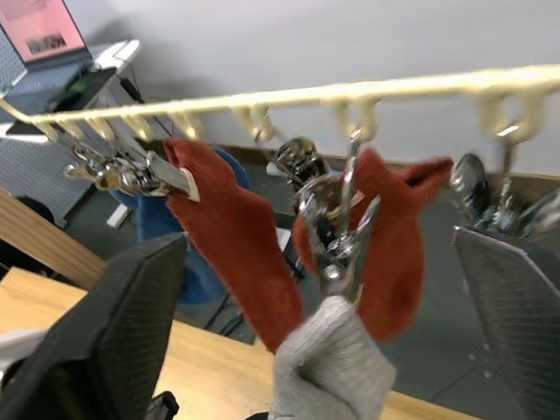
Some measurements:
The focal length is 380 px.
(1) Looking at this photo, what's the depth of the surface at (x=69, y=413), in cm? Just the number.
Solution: 6.2
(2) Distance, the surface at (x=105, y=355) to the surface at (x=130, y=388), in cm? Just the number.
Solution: 1.2
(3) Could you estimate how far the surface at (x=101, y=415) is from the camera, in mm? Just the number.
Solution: 67
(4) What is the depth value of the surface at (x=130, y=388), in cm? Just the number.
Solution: 7.2
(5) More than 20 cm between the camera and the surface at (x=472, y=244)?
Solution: Nope
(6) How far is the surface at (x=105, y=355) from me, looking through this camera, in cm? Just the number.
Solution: 6.4
